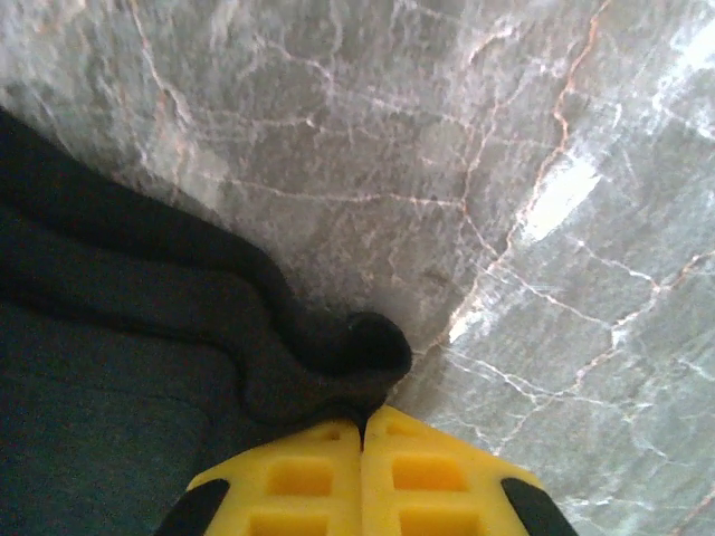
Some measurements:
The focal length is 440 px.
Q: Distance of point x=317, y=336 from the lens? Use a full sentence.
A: The distance from the camera to point x=317, y=336 comes out to 3.2 inches.
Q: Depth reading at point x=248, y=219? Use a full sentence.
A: Point x=248, y=219 appears at a camera distance of 2.9 inches.
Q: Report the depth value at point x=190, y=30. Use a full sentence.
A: From where the picture was taken, point x=190, y=30 is about 2.4 inches away.
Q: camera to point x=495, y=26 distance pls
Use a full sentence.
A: From the viewpoint of this photo, point x=495, y=26 is 2.4 inches away.
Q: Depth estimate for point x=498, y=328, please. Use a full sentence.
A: Along the camera's viewing axis, point x=498, y=328 is 3.3 inches out.
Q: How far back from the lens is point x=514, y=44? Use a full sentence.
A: Seen from the camera, point x=514, y=44 lies at a depth of 2.5 inches.
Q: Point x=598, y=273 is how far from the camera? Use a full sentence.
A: The distance from the camera to point x=598, y=273 is 3.1 inches.
